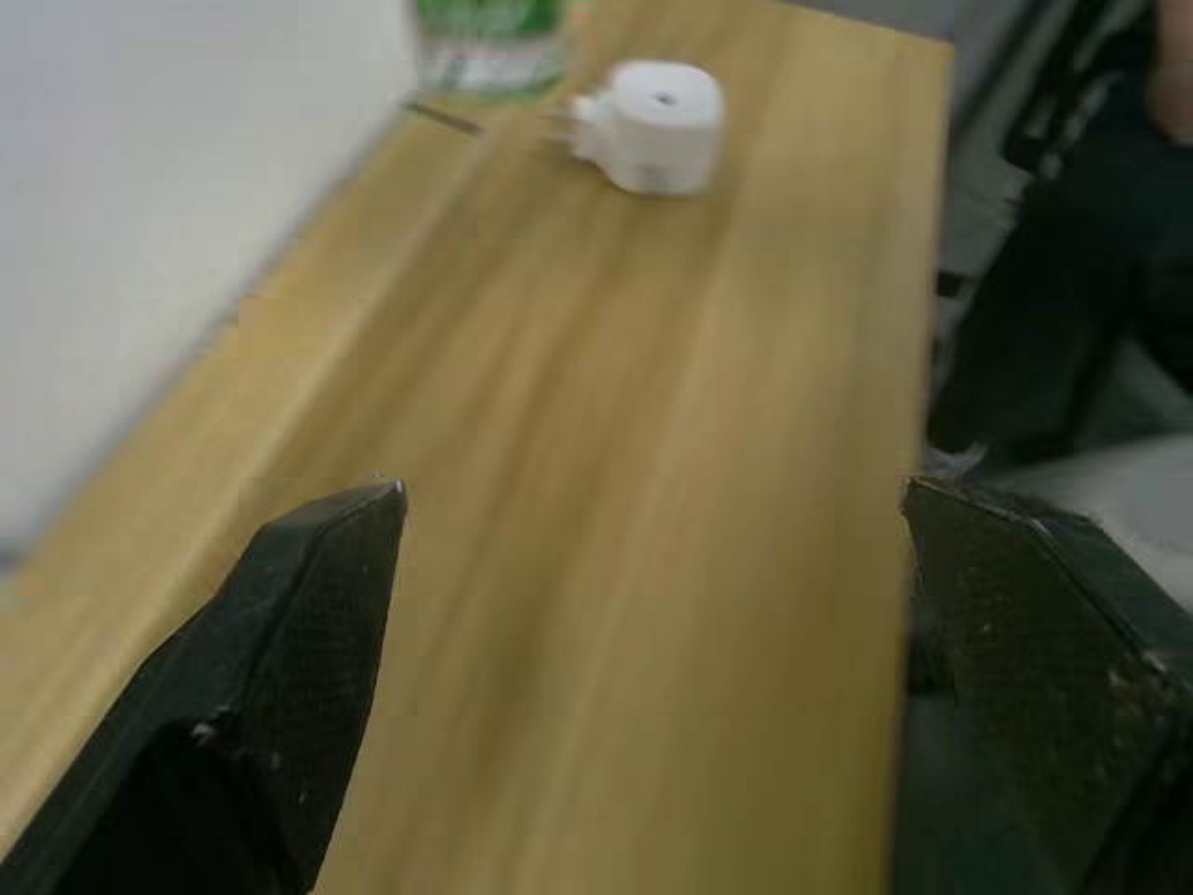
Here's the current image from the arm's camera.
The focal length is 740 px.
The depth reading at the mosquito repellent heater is thirty-five centimetres.
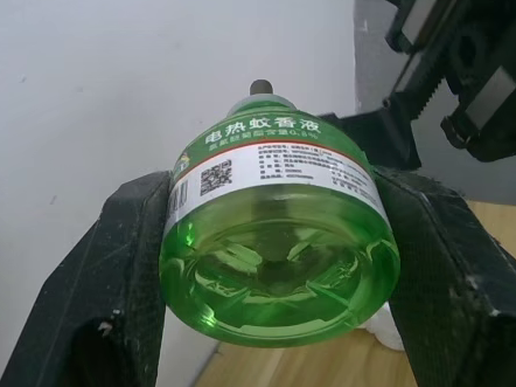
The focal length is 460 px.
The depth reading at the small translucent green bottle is seven centimetres.
